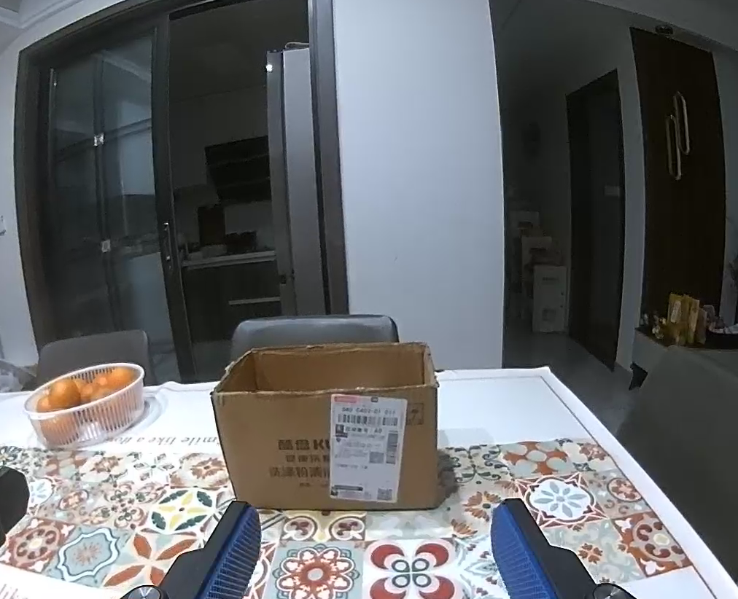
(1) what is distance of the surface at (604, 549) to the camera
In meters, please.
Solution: 0.352 m.
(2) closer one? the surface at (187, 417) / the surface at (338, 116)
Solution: The surface at (187, 417).
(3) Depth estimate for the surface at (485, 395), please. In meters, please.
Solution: 0.753 m.
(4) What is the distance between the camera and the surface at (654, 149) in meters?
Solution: 2.174 m.
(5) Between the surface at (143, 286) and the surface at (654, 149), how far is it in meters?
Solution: 2.807 m.
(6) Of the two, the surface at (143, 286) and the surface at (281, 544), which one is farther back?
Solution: The surface at (143, 286).
